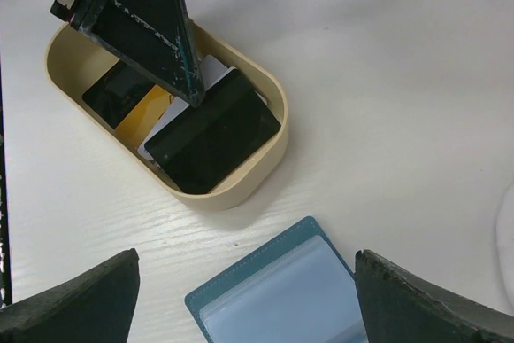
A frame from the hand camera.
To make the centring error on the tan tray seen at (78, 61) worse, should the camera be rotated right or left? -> right
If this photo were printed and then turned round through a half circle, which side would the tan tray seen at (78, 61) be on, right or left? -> right
